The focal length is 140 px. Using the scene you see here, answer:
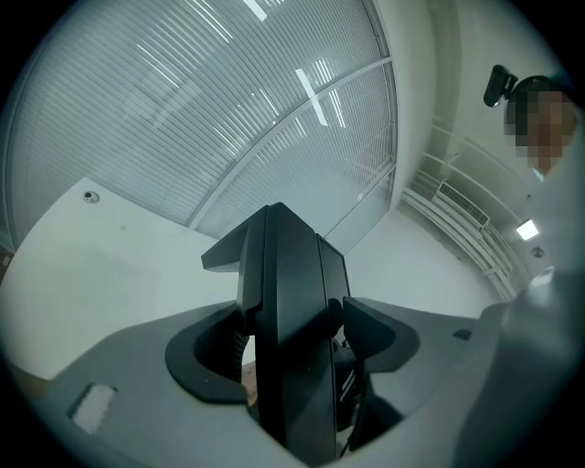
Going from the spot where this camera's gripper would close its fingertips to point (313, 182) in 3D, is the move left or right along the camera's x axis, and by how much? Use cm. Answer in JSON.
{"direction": "right", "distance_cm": 11.9}

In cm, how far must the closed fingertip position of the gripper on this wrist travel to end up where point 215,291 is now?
49.0

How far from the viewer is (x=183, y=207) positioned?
1.720 feet

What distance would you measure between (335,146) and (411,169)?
1865 mm

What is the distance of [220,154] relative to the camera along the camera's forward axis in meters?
0.485

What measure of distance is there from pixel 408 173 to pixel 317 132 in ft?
6.380

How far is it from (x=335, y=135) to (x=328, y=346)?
3.056ft

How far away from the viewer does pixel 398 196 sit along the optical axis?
76.57 inches

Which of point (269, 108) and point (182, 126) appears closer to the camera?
point (182, 126)

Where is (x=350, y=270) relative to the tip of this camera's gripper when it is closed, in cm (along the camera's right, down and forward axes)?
(91.8, 53.9, 198.7)

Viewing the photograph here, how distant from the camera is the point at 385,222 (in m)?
2.190

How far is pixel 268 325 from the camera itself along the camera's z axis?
7.4 cm

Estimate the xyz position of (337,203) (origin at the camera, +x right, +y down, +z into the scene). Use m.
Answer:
(0.385, -0.262, 1.146)

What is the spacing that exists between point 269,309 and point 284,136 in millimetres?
699

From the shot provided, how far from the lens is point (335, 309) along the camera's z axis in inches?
4.55

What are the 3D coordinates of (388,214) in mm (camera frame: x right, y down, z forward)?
(1734, -353, 2226)

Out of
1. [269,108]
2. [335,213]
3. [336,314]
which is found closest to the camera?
[336,314]

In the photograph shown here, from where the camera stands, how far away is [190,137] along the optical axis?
1.232 ft

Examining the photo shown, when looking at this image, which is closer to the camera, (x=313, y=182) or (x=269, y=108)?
(x=269, y=108)

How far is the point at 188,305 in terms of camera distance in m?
0.334

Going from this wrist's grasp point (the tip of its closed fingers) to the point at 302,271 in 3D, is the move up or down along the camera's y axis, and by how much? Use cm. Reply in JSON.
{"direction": "up", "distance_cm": 2.4}

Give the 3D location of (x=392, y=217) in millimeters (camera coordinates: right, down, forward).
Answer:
(1806, -301, 2186)

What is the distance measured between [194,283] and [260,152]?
0.598m

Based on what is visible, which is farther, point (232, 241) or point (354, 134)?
point (354, 134)

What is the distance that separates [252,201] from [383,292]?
7.311ft

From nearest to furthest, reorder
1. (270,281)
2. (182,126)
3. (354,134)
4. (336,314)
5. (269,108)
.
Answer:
(270,281)
(336,314)
(182,126)
(269,108)
(354,134)

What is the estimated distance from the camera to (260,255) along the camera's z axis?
98mm
